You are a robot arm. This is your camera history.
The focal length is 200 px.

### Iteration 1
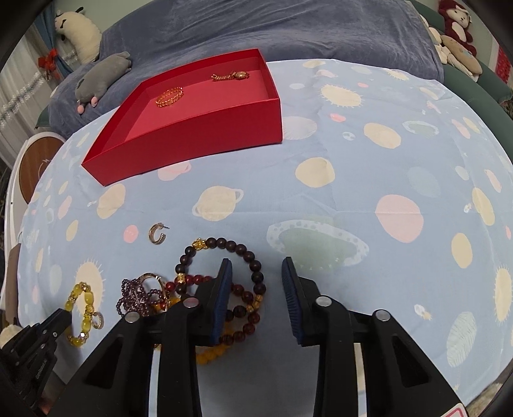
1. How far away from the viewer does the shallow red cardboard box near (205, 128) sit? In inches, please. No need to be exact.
About 6 in from the camera.
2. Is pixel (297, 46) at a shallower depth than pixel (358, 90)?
No.
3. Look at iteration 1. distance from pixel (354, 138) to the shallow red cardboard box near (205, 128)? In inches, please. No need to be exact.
roughly 6 in
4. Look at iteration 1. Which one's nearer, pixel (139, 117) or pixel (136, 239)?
Looks like pixel (136, 239).

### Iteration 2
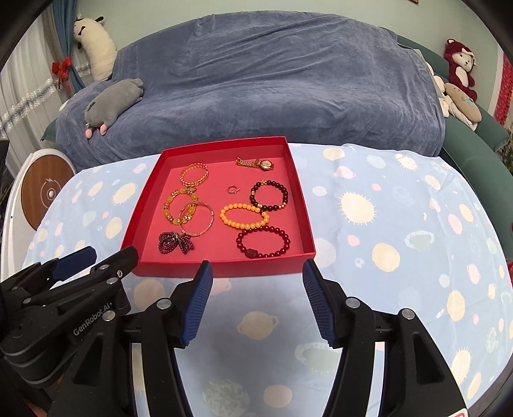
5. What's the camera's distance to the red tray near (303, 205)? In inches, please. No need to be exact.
Roughly 9 in.
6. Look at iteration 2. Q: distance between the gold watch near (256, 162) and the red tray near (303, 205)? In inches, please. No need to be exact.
About 6 in apart.
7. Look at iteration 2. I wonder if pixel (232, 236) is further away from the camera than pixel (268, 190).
No.
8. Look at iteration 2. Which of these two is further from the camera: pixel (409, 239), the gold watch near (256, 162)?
It's the gold watch near (256, 162).
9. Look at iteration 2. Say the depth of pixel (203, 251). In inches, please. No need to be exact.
Roughly 10 in from the viewpoint.
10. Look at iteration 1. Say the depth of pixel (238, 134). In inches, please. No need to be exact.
Maybe 7 in.
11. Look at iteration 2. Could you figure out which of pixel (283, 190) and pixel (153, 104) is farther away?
That would be pixel (153, 104).
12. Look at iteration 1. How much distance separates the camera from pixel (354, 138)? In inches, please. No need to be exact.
Roughly 7 in.
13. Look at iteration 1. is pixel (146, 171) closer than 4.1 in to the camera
No.
